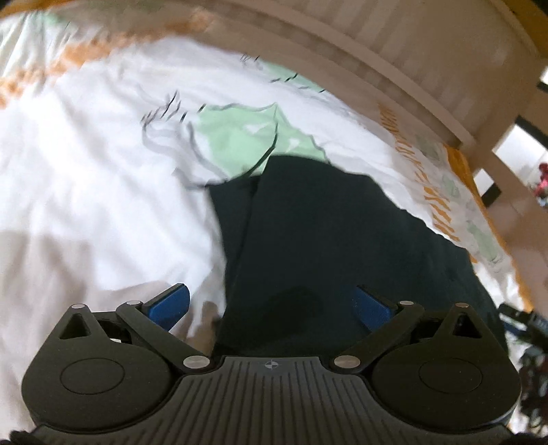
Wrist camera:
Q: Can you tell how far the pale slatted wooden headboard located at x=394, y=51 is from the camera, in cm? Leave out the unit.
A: 79.7
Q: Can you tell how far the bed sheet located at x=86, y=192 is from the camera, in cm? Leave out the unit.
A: 15.7
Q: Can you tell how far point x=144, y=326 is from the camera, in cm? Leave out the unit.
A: 7.5
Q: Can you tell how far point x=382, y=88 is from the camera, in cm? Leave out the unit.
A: 92.5
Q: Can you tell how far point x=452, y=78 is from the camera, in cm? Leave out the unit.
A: 79.8
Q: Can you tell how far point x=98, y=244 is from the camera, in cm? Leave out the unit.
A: 14.2
